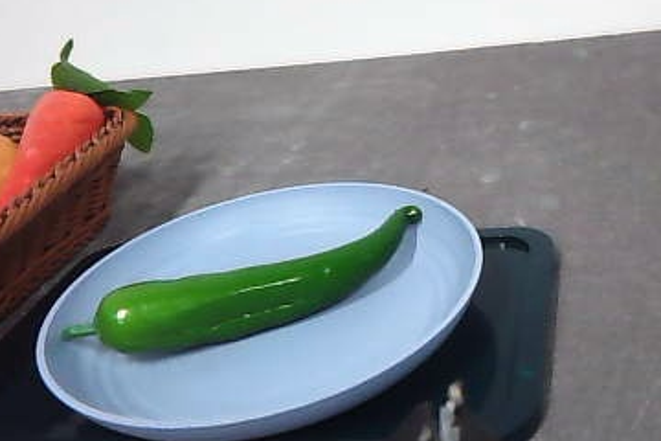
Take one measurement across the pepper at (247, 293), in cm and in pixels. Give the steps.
True size ~ 13.8 cm
Opposite edges: (99, 336), (393, 252)
Apparent size = sqrt((393 - 99)**2 + (336 - 252)**2) = 306 px
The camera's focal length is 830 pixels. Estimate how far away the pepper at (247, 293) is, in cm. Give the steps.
Depth = focal length * true size / apparent size = 830 * 13.8 / 306 = 37.4 cm
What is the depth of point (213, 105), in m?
0.706
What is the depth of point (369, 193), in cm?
44.8
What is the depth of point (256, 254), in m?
0.447
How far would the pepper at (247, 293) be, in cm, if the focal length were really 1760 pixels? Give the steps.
Depth = focal length * true size / apparent size = 1760 * 13.8 / 306 = 79.4 cm
